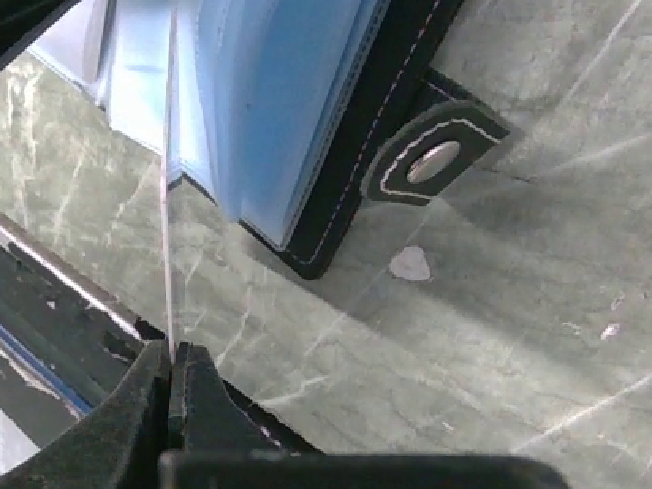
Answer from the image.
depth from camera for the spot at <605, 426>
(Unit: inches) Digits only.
6.0

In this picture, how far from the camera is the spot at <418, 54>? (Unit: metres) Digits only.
0.145

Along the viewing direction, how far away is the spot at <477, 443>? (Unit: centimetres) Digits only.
17.3

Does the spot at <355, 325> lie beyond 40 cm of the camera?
No.

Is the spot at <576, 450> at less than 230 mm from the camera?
Yes.

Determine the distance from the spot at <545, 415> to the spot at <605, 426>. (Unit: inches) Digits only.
0.5

